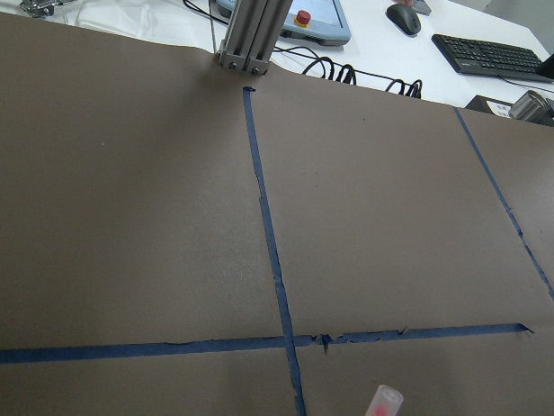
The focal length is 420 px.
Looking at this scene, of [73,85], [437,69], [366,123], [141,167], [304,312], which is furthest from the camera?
[437,69]

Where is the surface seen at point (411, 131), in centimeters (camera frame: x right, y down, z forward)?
(21.0, -12.0, 65.2)

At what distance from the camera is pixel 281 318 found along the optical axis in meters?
0.394

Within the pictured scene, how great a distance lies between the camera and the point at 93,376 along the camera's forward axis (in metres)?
0.313

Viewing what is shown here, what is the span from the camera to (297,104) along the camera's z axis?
58.6 cm

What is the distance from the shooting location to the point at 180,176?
44.5 centimetres

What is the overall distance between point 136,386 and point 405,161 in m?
0.454

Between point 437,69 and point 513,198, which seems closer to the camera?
point 513,198

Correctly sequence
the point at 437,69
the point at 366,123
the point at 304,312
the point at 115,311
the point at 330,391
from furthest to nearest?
the point at 437,69 → the point at 366,123 → the point at 304,312 → the point at 330,391 → the point at 115,311

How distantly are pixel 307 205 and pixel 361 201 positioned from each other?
0.266 feet

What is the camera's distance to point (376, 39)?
100.6cm

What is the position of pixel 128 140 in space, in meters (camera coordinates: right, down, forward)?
(-0.158, -0.071, 0.446)

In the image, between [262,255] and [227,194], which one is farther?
[227,194]

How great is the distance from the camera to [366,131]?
608mm

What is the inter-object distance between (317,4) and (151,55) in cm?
53.9

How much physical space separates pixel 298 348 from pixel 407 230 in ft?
0.738

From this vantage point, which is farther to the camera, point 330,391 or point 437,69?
point 437,69

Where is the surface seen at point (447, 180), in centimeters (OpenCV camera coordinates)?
(25.1, -4.0, 61.3)

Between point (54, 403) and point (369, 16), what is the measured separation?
1.064 meters

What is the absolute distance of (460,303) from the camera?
19.08 inches

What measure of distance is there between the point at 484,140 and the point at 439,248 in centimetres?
29.5

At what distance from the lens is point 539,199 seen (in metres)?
0.675

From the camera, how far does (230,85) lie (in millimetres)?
556
